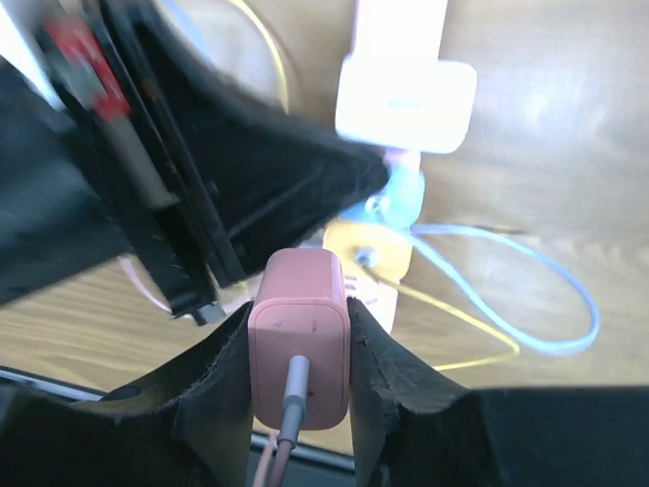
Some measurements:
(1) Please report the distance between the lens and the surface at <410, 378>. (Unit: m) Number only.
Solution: 0.081
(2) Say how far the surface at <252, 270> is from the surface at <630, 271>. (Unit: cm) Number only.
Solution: 23.3
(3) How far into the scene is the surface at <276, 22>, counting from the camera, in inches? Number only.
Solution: 10.4
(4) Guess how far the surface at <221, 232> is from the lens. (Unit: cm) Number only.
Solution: 15.8
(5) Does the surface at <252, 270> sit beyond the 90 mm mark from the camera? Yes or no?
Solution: yes
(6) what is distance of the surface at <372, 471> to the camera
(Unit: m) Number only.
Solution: 0.084
